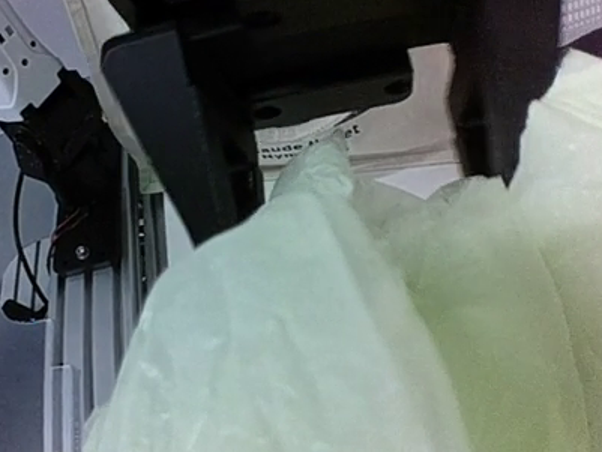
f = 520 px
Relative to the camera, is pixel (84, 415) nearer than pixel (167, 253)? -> Yes
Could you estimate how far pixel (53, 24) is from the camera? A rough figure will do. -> 54 cm
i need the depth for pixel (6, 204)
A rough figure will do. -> 53 cm
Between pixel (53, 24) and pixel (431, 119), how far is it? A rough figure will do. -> 45 cm
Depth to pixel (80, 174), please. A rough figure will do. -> 46 cm
